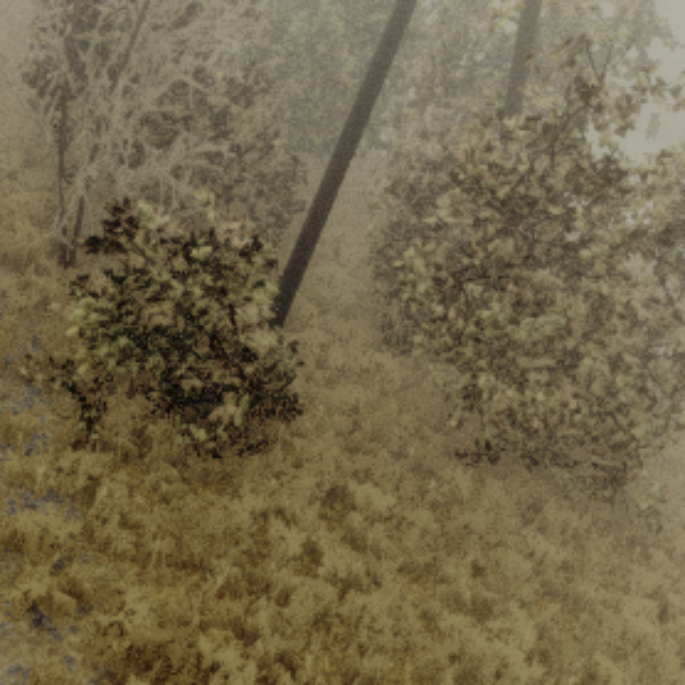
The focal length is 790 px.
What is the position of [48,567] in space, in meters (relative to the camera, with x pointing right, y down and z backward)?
(-2.34, 1.74, -6.64)

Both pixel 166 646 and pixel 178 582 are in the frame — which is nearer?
pixel 166 646

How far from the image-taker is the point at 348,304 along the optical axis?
43.4 ft

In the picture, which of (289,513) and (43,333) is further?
(43,333)

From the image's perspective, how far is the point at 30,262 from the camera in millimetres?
11274

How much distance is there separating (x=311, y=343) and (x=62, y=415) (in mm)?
3635

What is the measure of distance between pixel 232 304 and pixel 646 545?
6102mm

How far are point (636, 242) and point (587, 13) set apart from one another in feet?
22.8

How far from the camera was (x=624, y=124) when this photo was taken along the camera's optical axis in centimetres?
688

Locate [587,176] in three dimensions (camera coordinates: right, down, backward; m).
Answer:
(2.31, -1.59, -7.24)

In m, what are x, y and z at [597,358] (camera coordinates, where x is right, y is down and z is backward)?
(2.85, 0.13, -8.85)

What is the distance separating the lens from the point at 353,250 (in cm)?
1466

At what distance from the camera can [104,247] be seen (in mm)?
7760

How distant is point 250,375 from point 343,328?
13.9 ft

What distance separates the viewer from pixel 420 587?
862 cm

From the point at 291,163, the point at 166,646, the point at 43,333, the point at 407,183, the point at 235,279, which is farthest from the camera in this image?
the point at 291,163

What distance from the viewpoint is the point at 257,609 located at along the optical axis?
7.41 m

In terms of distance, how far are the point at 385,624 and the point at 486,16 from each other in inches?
409

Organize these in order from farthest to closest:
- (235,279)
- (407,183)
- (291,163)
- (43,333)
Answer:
(291,163) > (407,183) > (43,333) > (235,279)

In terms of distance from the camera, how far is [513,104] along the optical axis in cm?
1080

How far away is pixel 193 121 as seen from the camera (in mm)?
12714

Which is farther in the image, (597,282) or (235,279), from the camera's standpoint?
(235,279)

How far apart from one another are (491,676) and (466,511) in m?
2.07
